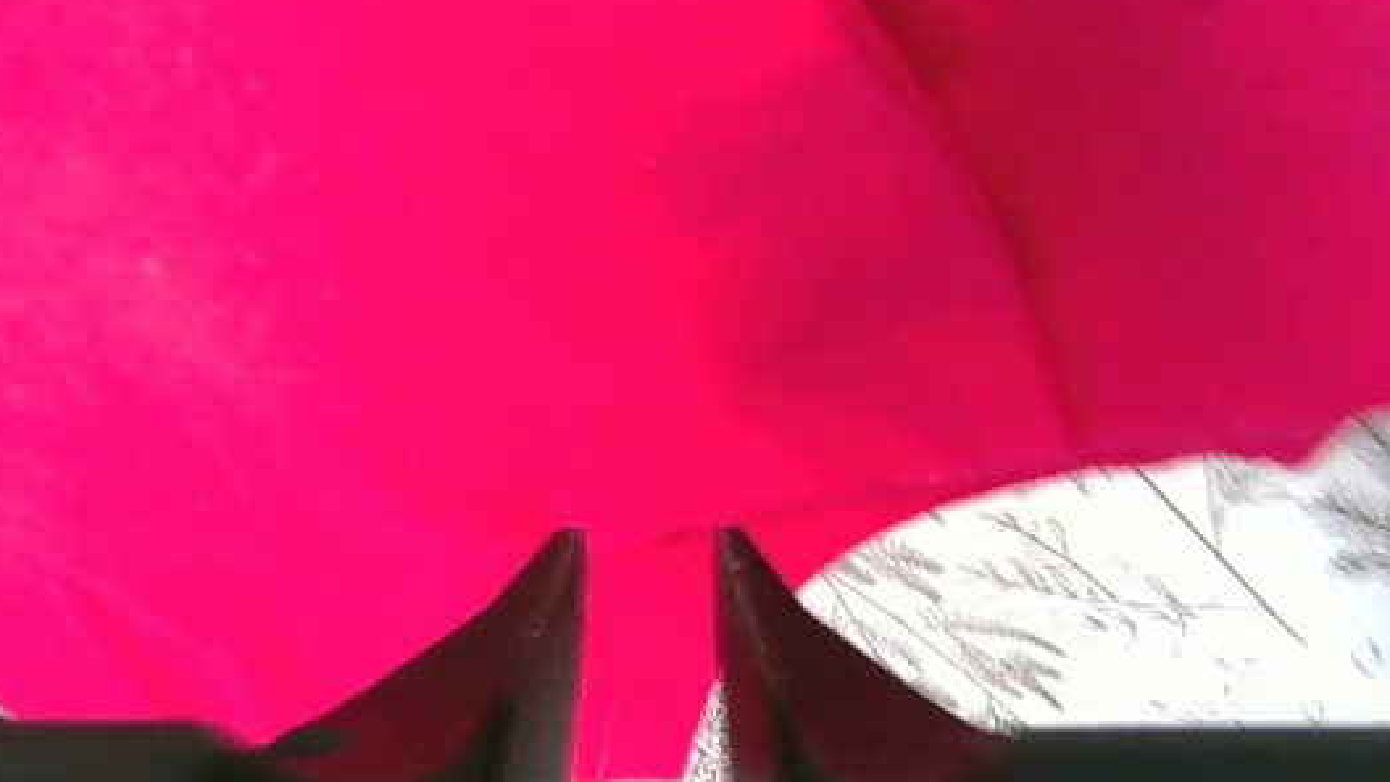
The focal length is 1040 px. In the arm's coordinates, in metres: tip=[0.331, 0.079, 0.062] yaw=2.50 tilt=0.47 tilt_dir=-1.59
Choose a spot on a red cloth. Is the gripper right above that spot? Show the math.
Red cloth: at (359, 180)
Going straight down, the gripper lands at: (720, 414)
Error right in the picture: about -0.072 m
Error up in the picture: about 0.036 m
Picture right, in the arm's axes = (cos(yaw), sin(yaw)) = (cos(2.50), sin(2.50)) = (-0.801, 0.598)
Picture up, in the arm's axes = (-sin(yaw), cos(yaw)) = (-0.598, -0.801)
Move = error right * picture right + error up * picture up = -0.072 * (-0.801, 0.598) + 0.036 * (-0.598, -0.801) = (0.036, -0.072) m
Target = tip + move = (0.331, 0.079) + (0.036, -0.072) = (0.367, 0.007) m
Length of the move = sqrt(0.036^2 + (-0.072)^2) = 0.080 m
Lined up (within 0.02 m)? 0.080 >= 0.02, so no
